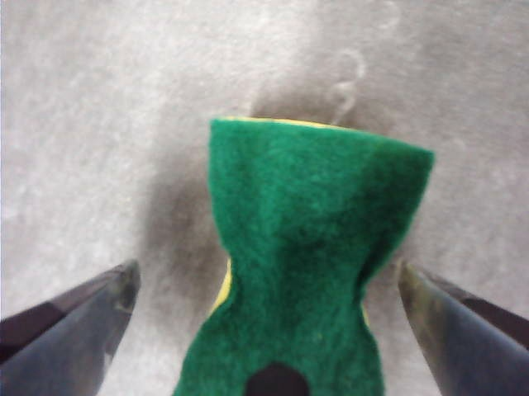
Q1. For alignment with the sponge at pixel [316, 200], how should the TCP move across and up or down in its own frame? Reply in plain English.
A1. The lateral and vertical move bringing the gripper in line with the sponge is 13 millimeters right and 34 millimeters up.

